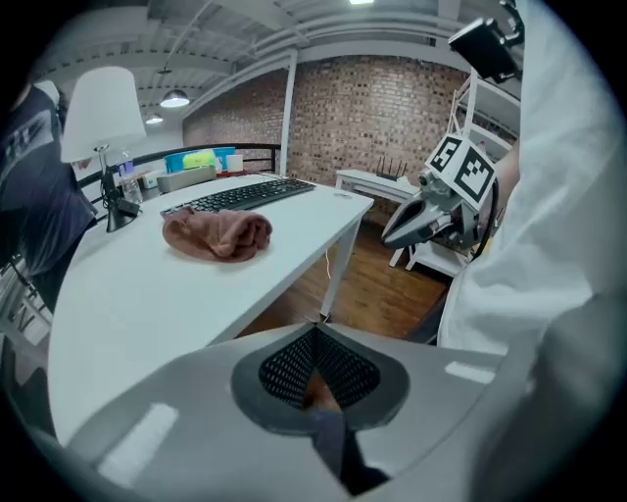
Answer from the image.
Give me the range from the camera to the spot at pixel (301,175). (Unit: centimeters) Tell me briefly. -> The z-distance from the camera to the spot at pixel (301,175) is 217.9 cm.
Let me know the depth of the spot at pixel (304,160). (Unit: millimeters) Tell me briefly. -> The depth of the spot at pixel (304,160) is 2038 mm.
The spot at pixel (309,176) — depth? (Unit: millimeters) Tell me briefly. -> In camera coordinates, the spot at pixel (309,176) has a depth of 2125 mm.
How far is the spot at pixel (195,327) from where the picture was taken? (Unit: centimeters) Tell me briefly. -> Relative to the camera, the spot at pixel (195,327) sits at a depth of 9.0 cm.
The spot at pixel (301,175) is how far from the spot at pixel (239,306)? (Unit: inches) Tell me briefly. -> Straight-line distance, the spot at pixel (239,306) to the spot at pixel (301,175): 94.8 in.
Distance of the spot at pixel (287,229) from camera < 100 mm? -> nope
